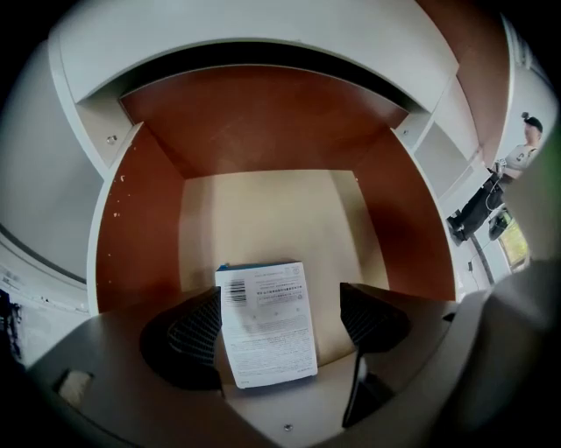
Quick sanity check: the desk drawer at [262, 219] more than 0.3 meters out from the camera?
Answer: no
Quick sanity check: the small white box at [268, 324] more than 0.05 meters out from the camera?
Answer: yes
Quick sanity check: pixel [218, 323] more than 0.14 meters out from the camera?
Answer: no
